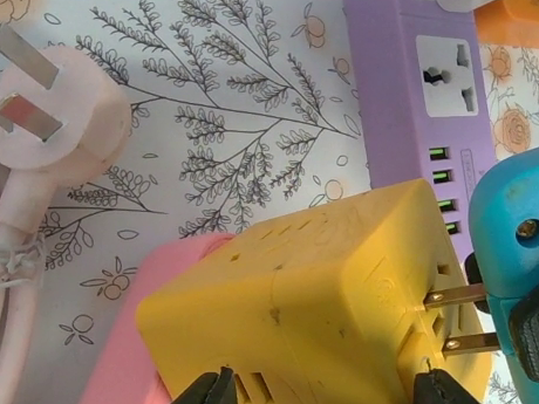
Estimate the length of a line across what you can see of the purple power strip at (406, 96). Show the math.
Real span: about 5.6 cm
Edges: (360, 103), (483, 85)
Apparent span = sqrt((483 - 360)^2 + (103 - 85)^2) = 124 px
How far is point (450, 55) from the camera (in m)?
0.22
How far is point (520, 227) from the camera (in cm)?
10.1
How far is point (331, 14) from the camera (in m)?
0.22
